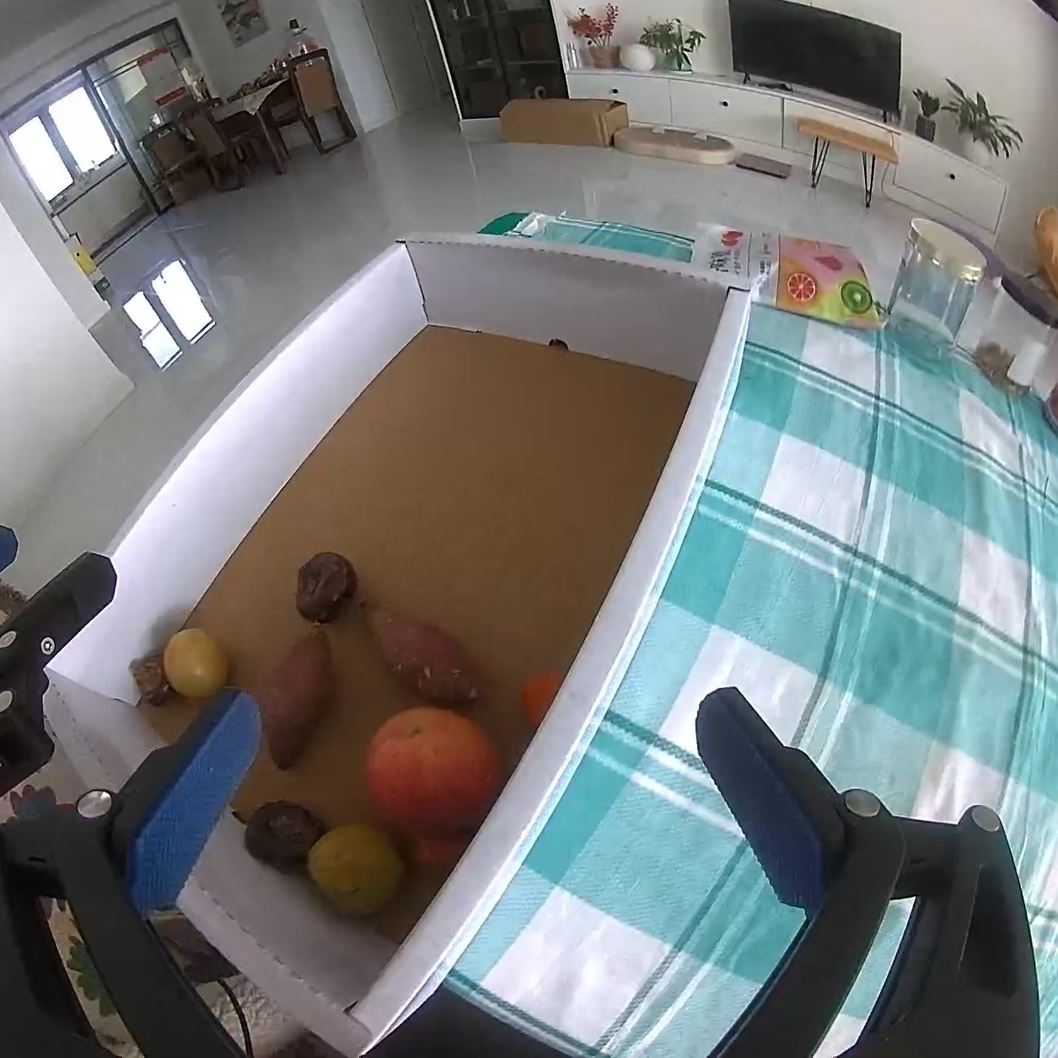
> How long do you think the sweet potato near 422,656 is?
8.1 cm
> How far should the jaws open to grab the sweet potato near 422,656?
3.7 cm
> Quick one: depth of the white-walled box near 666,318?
35.1 cm
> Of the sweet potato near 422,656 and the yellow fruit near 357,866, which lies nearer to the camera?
the yellow fruit
